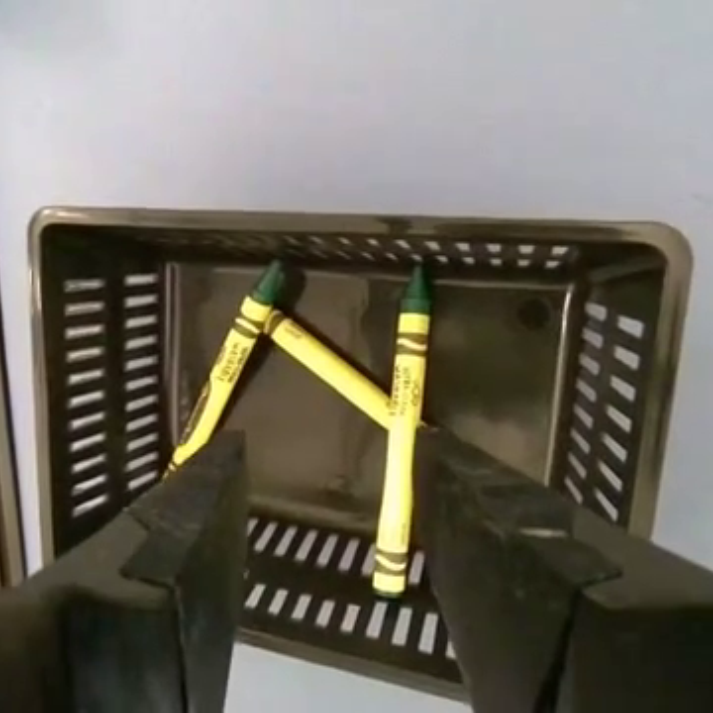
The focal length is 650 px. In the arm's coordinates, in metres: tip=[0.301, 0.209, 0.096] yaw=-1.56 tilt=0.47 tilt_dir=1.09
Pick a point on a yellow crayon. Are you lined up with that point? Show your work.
Yellow crayon: pixel (416, 304)
Where the gripper would land: (423, 384)
Gap right in the image ≈ -0.004 m
Gap up in the image ≈ 0.022 m
Image right, in the arm's axes = (cos(yaw), sin(yaw)) = (cos(-1.56), sin(-1.56)) = (0.011, -1.000)
Image up, in the arm's axes = (-sin(yaw), cos(yaw)) = (1.000, 0.011)
Move = gap right × image right + gap up × image up = -0.004 × (0.011, -1.000) + 0.022 × (1.000, 0.011) = (0.022, 0.004) m
Target = tip + move = (0.301, 0.209) + (0.022, 0.004) = (0.323, 0.213) m
Distance to move = √(0.022² + 0.004²) = 0.022 m
Lined up (within 0.02 m)? 0.022 ≥ 0.02, so no
